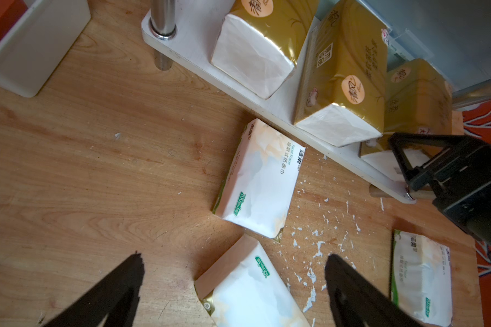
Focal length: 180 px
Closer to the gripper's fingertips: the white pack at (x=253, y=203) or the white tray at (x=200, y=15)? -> the white pack
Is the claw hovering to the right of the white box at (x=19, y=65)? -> yes
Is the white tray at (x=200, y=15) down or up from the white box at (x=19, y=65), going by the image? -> up
